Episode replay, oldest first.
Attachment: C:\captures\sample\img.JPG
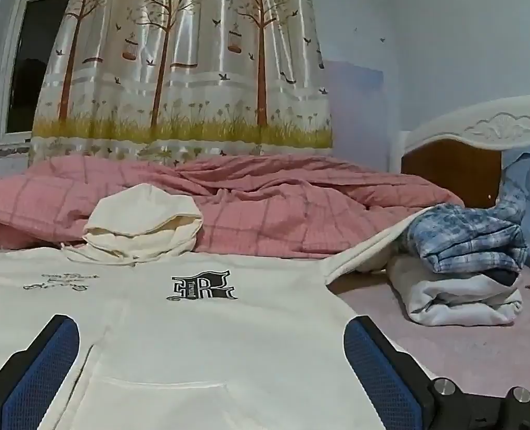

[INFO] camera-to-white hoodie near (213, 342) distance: 0.33 meters
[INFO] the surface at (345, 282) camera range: 0.58 meters
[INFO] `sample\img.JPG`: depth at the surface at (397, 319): 0.41 meters
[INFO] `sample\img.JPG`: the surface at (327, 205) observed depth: 0.84 meters
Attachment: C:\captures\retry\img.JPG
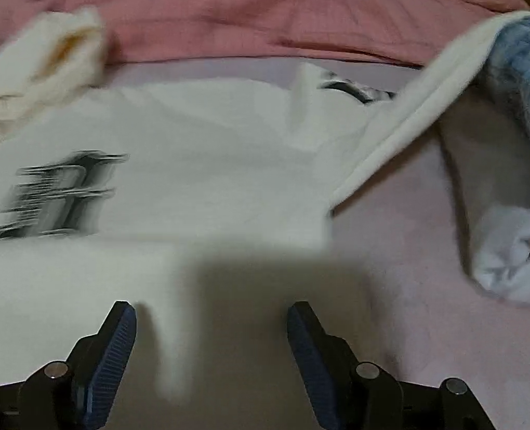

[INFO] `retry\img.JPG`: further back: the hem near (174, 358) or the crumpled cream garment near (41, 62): the crumpled cream garment
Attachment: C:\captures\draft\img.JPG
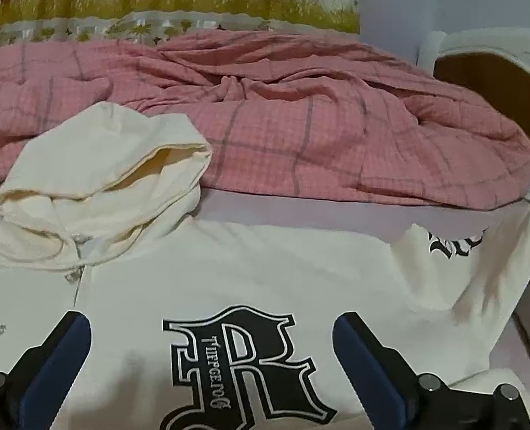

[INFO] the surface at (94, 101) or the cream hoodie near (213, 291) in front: the cream hoodie near (213, 291)
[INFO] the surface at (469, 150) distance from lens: 0.57 meters
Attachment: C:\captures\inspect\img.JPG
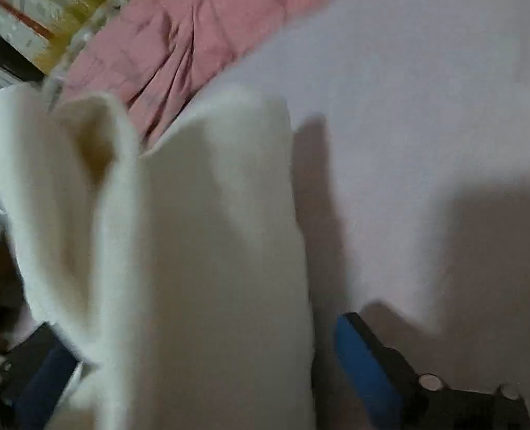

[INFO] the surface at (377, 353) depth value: 0.09 meters
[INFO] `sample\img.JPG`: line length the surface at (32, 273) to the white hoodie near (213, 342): 0.39 meters
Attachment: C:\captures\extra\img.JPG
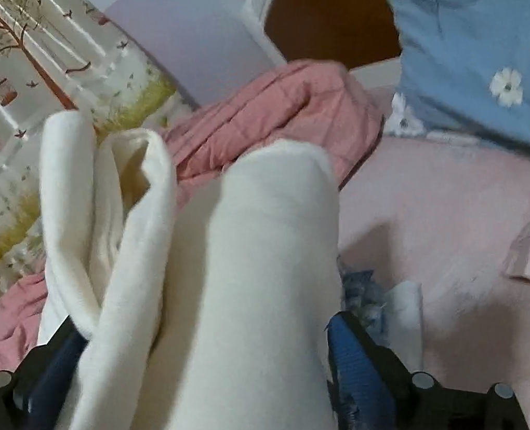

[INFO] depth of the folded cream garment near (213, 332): 0.09 meters
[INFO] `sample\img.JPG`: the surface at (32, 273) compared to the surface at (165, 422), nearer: the surface at (165, 422)
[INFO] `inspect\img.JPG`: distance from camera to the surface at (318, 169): 0.21 meters
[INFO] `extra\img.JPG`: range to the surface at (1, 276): 0.97 meters
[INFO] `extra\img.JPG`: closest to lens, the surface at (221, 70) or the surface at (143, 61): the surface at (143, 61)
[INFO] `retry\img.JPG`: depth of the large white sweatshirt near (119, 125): 0.28 meters
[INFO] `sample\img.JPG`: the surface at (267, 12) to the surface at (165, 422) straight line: 1.65 meters
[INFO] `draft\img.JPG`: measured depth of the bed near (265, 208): 0.41 meters
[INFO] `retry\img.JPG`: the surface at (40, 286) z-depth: 0.15 meters
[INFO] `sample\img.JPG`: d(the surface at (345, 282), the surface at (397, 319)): 0.18 meters
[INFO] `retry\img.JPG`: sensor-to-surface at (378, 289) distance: 0.16 meters
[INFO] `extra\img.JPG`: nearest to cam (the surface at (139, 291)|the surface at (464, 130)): the surface at (139, 291)
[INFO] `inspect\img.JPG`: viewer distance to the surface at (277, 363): 0.11 meters
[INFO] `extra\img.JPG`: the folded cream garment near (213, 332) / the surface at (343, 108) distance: 0.51 meters
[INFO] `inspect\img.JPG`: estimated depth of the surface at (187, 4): 0.49 meters
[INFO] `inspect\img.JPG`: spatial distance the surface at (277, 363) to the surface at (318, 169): 0.13 meters
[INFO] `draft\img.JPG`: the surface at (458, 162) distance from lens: 0.54 meters
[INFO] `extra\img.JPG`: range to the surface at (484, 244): 0.26 meters
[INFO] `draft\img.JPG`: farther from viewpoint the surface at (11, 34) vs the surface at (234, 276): the surface at (11, 34)
